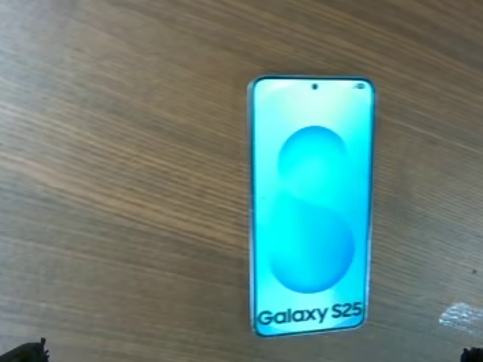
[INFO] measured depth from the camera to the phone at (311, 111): 24 cm
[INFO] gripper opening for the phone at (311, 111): 7 cm
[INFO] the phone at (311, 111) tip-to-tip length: 14 cm
